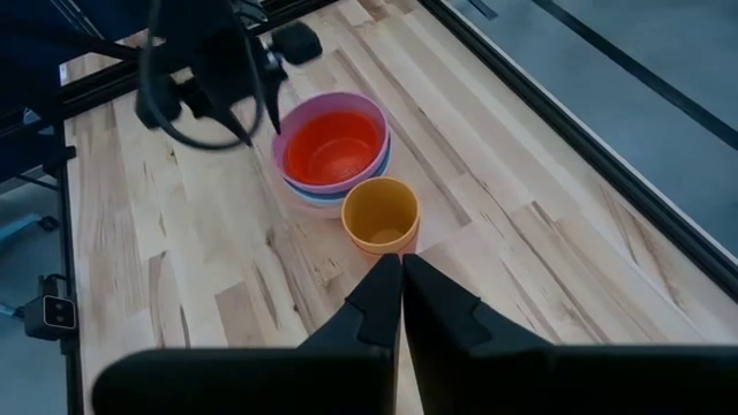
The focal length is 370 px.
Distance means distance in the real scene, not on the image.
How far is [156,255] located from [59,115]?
41.6 cm

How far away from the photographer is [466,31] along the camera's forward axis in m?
0.667

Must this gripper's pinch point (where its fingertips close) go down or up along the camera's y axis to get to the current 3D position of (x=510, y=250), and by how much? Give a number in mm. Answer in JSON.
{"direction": "down", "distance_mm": 38}

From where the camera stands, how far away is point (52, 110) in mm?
711

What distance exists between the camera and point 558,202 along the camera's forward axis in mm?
498

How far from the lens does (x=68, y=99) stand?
728mm

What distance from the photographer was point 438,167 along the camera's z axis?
549 mm

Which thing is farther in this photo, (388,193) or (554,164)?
(554,164)

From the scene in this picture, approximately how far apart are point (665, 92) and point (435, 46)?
54.58 inches

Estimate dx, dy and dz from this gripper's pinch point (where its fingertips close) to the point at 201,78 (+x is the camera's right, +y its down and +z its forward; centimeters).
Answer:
(-15.2, -12.7, 20.7)

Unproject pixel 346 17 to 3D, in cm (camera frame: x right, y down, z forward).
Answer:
(-4.2, -37.8, 74.8)

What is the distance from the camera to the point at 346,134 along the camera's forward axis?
1.685 feet

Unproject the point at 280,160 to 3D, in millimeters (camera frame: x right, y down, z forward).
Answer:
(-109, -57, 471)

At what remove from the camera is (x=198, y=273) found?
0.521 meters

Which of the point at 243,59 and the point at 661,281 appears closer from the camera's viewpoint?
the point at 243,59

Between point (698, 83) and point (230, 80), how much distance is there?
6.280 feet

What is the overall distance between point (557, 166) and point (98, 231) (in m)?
0.696

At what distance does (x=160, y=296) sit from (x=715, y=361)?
1.911ft

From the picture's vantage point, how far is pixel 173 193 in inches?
23.49

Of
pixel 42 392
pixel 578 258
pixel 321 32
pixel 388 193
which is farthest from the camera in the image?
pixel 321 32

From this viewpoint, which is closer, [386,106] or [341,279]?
[341,279]

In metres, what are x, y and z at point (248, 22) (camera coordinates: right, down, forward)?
(-0.240, -0.371, 0.751)

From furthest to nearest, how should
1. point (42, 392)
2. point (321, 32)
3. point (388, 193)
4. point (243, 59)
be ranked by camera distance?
point (321, 32) → point (42, 392) → point (388, 193) → point (243, 59)

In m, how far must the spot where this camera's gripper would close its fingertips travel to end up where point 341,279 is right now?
0.390

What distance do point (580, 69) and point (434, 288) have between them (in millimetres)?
1902

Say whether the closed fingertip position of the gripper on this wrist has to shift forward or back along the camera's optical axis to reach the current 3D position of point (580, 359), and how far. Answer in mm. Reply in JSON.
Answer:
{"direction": "back", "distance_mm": 74}

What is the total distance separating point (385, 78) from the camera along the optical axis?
65.1 cm
